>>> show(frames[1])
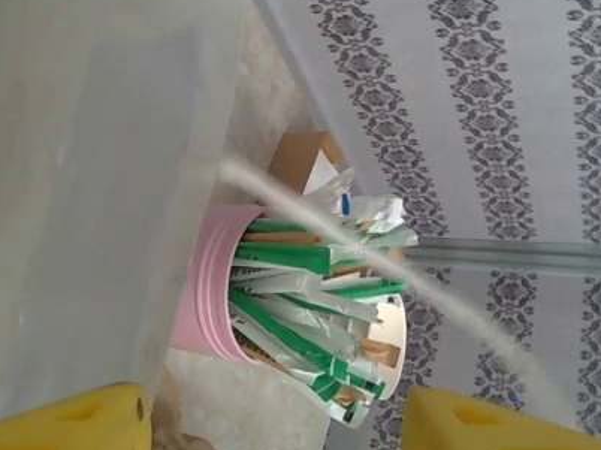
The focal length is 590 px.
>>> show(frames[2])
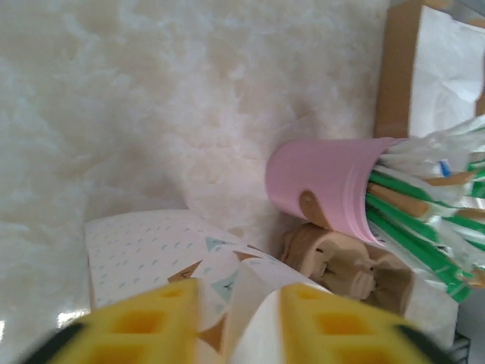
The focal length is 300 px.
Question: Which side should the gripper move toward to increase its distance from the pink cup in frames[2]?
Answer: left

